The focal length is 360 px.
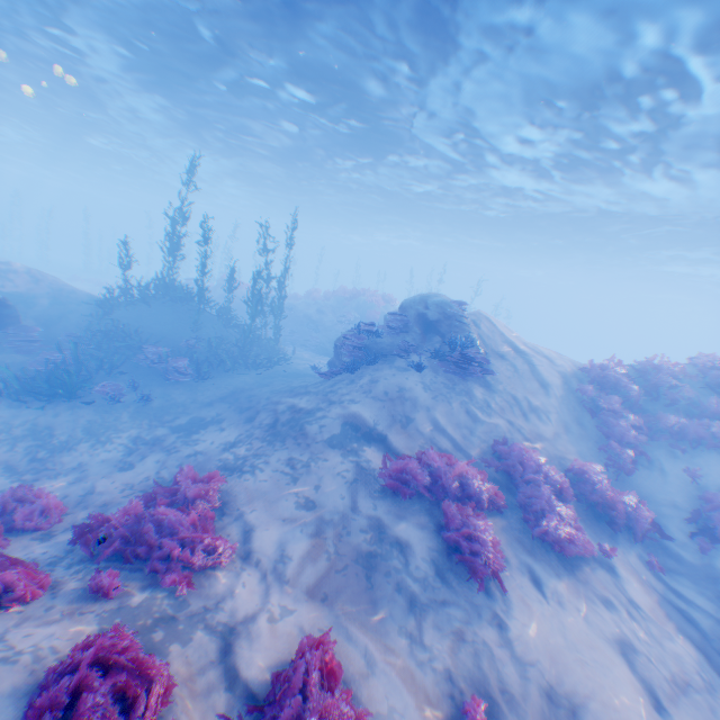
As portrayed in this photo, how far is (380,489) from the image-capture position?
24.7 ft

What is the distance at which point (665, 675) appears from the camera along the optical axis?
5969 mm

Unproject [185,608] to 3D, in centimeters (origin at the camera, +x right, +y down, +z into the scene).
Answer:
(-231, 328, 475)

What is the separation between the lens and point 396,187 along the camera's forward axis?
2847 cm

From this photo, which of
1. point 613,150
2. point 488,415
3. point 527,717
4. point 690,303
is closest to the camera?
point 527,717

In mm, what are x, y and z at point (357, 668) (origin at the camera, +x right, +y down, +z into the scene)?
(-36, 3998, 4660)

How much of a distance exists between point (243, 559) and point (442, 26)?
1519 cm

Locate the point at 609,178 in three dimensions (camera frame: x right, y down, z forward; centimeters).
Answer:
(1347, -982, 1945)

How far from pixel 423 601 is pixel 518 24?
14.8m

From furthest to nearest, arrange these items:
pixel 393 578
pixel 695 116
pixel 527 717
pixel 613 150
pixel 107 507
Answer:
1. pixel 613 150
2. pixel 695 116
3. pixel 107 507
4. pixel 393 578
5. pixel 527 717

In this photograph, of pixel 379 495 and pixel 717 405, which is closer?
pixel 379 495

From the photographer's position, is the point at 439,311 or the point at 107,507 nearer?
the point at 107,507

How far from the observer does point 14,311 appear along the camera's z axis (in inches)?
505

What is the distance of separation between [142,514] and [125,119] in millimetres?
29760

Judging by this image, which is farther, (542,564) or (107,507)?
(107,507)

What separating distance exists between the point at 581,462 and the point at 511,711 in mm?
6223

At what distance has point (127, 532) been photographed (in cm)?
570

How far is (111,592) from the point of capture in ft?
15.0

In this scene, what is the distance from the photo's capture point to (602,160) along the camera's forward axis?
693 inches

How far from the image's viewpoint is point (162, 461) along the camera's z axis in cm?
942

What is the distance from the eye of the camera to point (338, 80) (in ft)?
49.6

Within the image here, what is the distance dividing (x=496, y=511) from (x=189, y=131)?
29.4 meters

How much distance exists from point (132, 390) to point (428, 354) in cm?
1069
